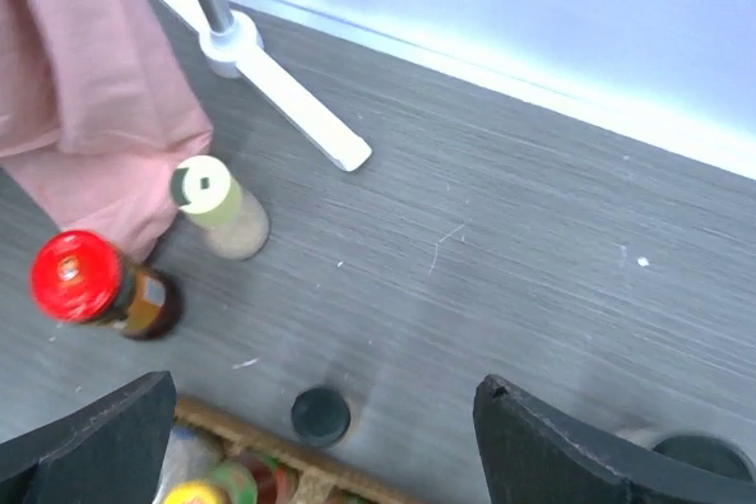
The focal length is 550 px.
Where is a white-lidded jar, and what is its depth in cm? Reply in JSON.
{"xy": [218, 204], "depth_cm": 41.2}
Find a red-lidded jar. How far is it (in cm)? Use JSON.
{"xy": [94, 290], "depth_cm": 37.8}
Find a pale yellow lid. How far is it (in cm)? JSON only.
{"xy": [195, 503], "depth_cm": 29.0}
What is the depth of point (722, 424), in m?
0.44
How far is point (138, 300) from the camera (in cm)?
42.4
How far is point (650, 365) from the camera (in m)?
0.46
